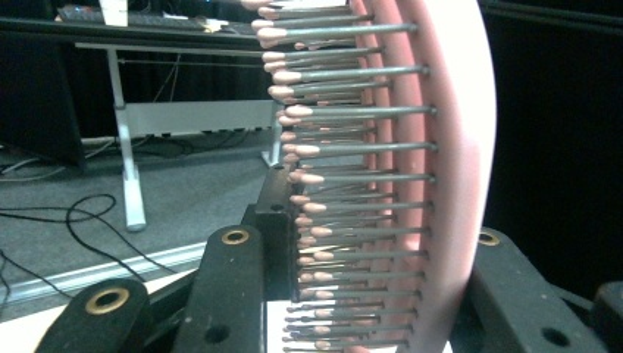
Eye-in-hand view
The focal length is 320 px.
[INFO] the point at x=385, y=234 depth (from camera): 0.07 m
[INFO] line length the point at x=470, y=161 to the point at x=46, y=133: 1.66 m
[INFO] est. distance the point at x=454, y=333 to the point at x=538, y=189: 1.16 m
[INFO] depth of the point at x=46, y=133: 1.28 m
